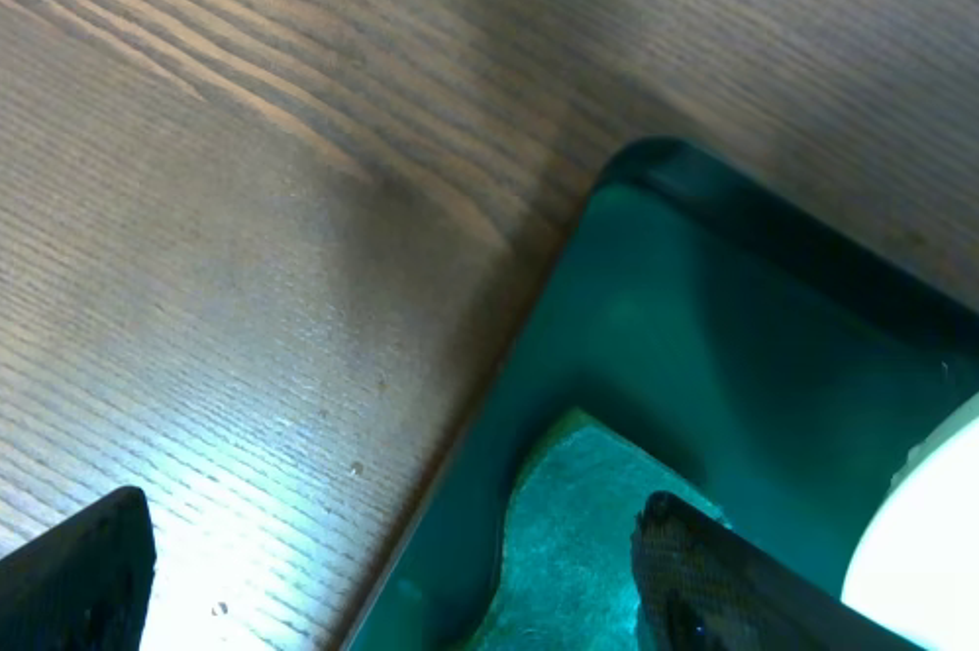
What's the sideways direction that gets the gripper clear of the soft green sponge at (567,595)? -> left
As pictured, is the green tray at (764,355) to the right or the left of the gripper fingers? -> right
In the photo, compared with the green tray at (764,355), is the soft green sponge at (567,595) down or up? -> down
